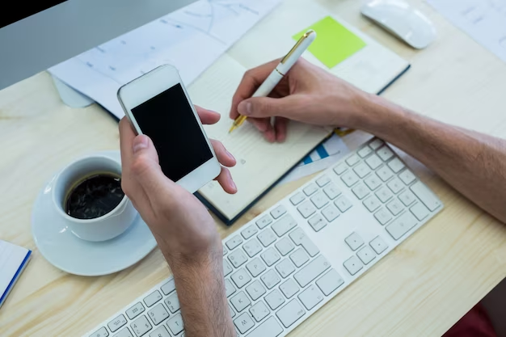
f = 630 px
Query: Not the pixel distance, the real one: how far is the white smartphone at (171, 126) from the spot at pixel (393, 40)? Roughly is fine. Reply in plain English.
Result: The distance separating the white smartphone at (171, 126) and the spot at pixel (393, 40) is roughly 38 cm.
Query: I need to know which is nearer the camera, the white coffee cup at (99, 223) or the green sticky note at (332, 42). Reply in plain English.
Result: In this photo, of the white coffee cup at (99, 223) and the green sticky note at (332, 42), the one closer to the camera is the white coffee cup.
Query: Determine the distance from the green sticky note at (332, 42) to the white coffee cup at (99, 223). Roughly is fine. Reply in plain English.
Result: From the green sticky note at (332, 42) to the white coffee cup at (99, 223) it is 40 cm.
Query: Could you estimate how much farther the spot at pixel (234, 122) is from the camera than the white smartphone at (171, 126)? Roughly is fine. Reply in plain English.
Result: The spot at pixel (234, 122) is farther from the camera than the white smartphone at (171, 126) by 11 cm.
Query: how far away is the keyboard key at (311, 271) from the camera in this shot
Roughly is fine. Reply in plain English.
Result: Seen from the camera, the keyboard key at (311, 271) lies at a depth of 64 cm.
